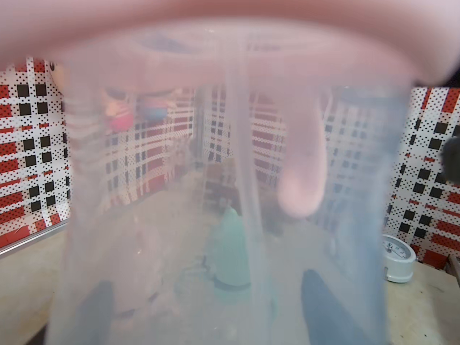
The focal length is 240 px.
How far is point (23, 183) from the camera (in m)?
0.51
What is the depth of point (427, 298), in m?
0.43
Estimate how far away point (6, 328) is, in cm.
33.0
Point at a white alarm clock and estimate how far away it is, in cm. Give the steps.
Location: (401, 258)
Opposite edges: (399, 239), (399, 282)
Size in pixels = 282 - 239 = 43 px
Actual size ~ 8.0 cm
Distance = focal length * actual size / size in pixels = 240 * 8.0 / 43 = 44.7 cm
